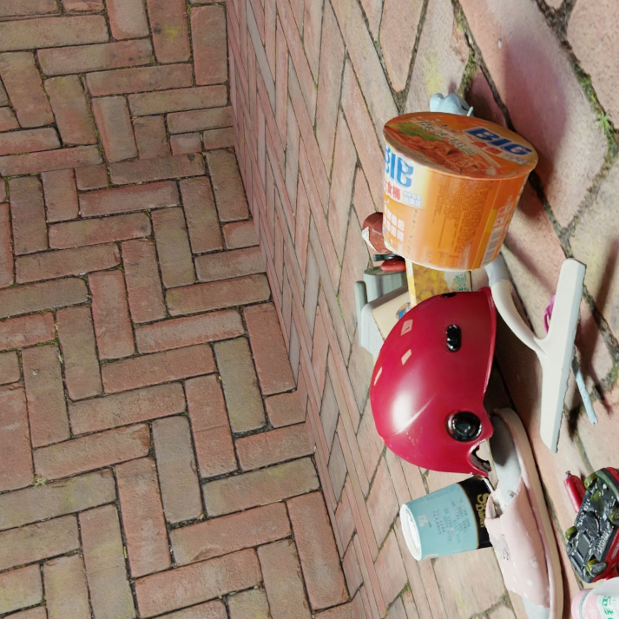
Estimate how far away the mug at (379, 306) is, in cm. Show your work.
Edges: (370, 266), (376, 357)
Actual size ≈ 14.1 cm
Size in pixels = √((376 − 370)² + (357 − 266)²) = 91 px
Focal length ≈ 800 px
Depth = focal length × actual size ÷ size in pixels = 800 × 14.1 ÷ 91 = 124.0 cm
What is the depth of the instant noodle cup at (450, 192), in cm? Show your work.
Edges: (459, 113), (459, 271)
Actual size ≈ 15.5 cm
Size in pixels = 271 − 113 = 158 px
Depth = focal length × actual size ÷ size in pixels = 800 × 15.5 ÷ 158 = 78.5 cm
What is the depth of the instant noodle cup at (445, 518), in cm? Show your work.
Edges: (399, 512), (490, 493)
Actual size ≈ 12.9 cm
Size in pixels = √((490 − 399)² + (512 − 493)²) = 93 px
Depth = focal length × actual size ÷ size in pixels = 800 × 12.9 ÷ 93 = 111.0 cm
